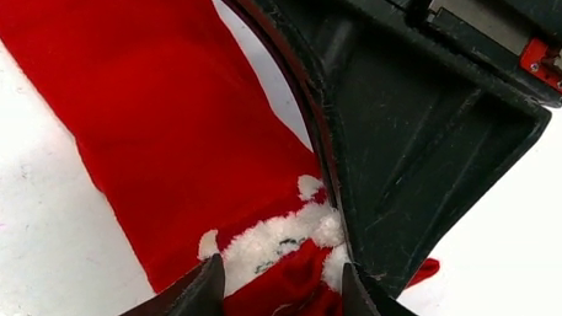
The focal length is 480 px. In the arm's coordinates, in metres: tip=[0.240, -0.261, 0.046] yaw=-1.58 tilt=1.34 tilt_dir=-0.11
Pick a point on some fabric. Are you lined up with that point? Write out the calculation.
Fabric: pixel (94, 1)
Where the gripper would land if lowered vertically: (275, 276)
Offset right in the picture ≈ -0.075 m
Offset up in the picture ≈ 0.109 m
Picture right, in the arm's axes = (cos(yaw), sin(yaw)) = (cos(-1.58), sin(-1.58)) = (-0.009, -1.000)
Picture up, in the arm's axes = (-sin(yaw), cos(yaw)) = (1.000, -0.009)
Move = offset right · picture right + offset up · picture up = -0.075 · (-0.009, -1.000) + 0.109 · (1.000, -0.009) = (0.110, 0.074) m
Target = tip + move = (0.240, -0.261) + (0.110, 0.074) = (0.350, -0.187) m
Length of the move = √(0.110² + 0.074²) = 0.133 m
Lined up (within 0.02 m)? 0.133 ≥ 0.02, so no
